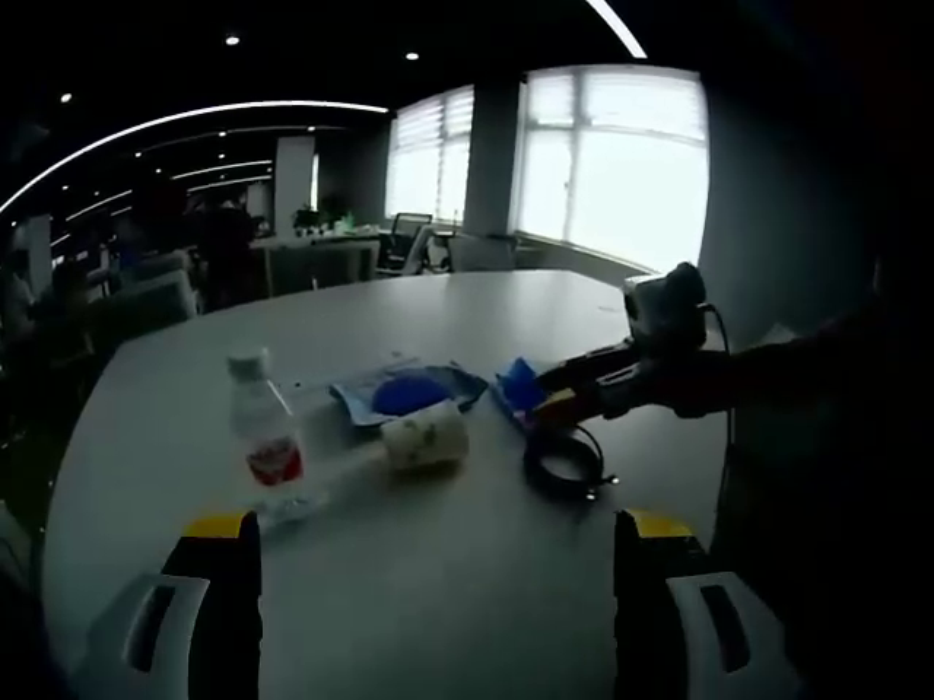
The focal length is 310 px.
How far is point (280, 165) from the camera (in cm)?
391.1
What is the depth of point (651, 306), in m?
0.216
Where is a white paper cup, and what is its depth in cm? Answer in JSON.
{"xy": [429, 436], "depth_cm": 32.3}
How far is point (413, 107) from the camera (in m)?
3.183
